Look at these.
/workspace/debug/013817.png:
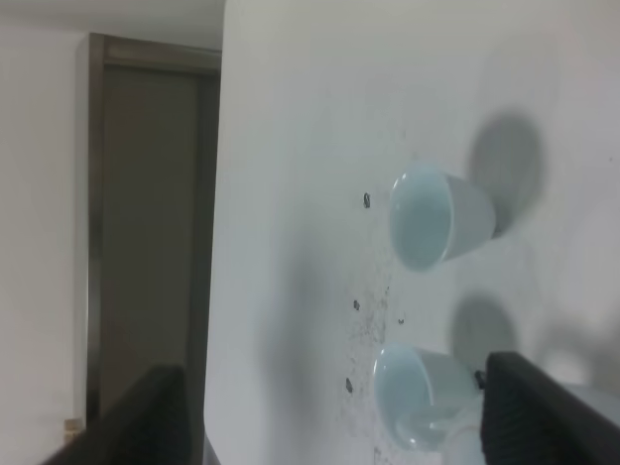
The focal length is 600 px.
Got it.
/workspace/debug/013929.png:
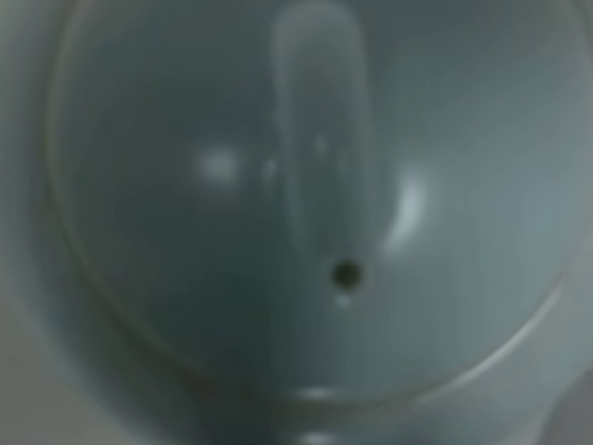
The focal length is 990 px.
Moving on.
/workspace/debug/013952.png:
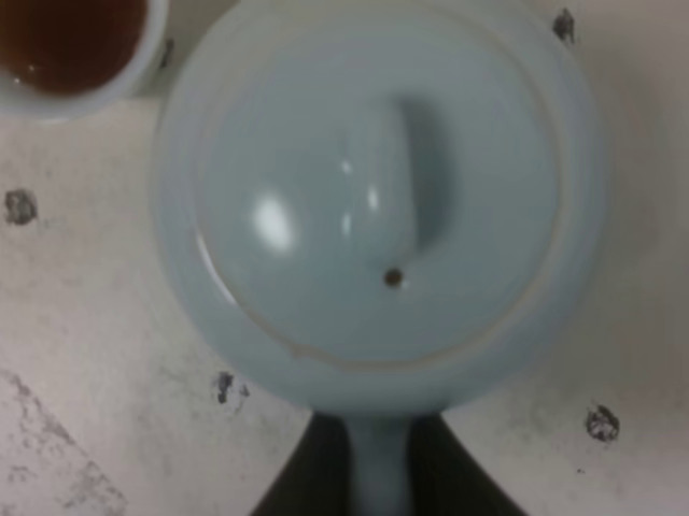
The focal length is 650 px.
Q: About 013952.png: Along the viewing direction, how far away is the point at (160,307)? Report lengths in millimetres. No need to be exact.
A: 191mm
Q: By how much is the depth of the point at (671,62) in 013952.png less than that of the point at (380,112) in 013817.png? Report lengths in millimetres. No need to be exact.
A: 231mm
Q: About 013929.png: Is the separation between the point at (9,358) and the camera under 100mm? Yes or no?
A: No
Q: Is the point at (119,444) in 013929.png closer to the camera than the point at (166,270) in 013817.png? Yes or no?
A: Yes
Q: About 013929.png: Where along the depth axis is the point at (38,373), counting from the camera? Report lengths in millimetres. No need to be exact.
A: 221mm
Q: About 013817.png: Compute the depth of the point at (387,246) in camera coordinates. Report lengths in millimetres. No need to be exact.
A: 402mm
